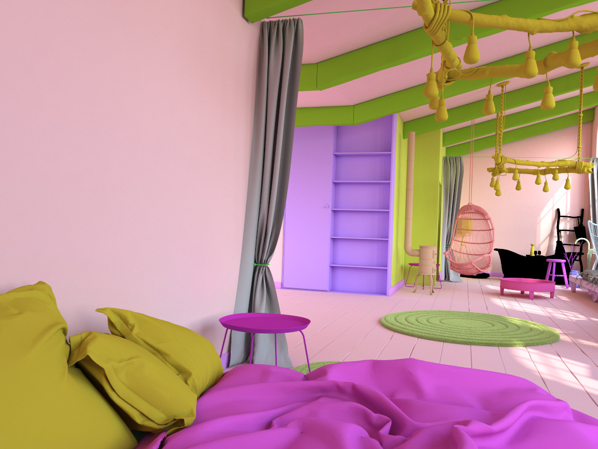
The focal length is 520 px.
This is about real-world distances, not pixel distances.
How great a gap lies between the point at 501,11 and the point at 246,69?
9.59 feet

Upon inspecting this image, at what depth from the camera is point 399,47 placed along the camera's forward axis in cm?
558

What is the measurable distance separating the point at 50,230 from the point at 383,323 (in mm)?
4223

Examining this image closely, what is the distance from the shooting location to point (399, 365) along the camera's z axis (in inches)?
89.0

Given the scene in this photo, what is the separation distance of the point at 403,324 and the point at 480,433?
4.16 meters

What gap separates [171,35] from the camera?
3.04m

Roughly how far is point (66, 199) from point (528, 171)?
28.6 feet

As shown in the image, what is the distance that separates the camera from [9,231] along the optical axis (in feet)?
6.57

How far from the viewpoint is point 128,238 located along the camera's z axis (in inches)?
107

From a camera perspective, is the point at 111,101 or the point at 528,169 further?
the point at 528,169

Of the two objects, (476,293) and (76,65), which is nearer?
(76,65)

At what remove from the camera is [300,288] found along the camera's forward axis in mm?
8851

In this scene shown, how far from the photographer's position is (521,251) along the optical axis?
12837 mm

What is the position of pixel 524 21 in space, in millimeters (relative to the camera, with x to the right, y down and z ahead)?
(1447, -1339, 3320)

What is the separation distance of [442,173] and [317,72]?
650 cm

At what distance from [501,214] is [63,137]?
12.3 m

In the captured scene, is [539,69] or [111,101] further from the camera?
[539,69]

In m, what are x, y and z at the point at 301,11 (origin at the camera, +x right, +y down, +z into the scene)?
(0.02, -1.95, 4.61)

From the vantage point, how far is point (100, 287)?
2512mm

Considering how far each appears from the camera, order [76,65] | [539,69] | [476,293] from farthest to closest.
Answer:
1. [476,293]
2. [539,69]
3. [76,65]

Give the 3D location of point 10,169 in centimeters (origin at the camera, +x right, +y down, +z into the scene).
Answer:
(-111, -24, 200)

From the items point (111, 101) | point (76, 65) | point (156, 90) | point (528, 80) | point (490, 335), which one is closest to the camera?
point (76, 65)

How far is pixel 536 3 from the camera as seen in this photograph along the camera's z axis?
5.17 metres
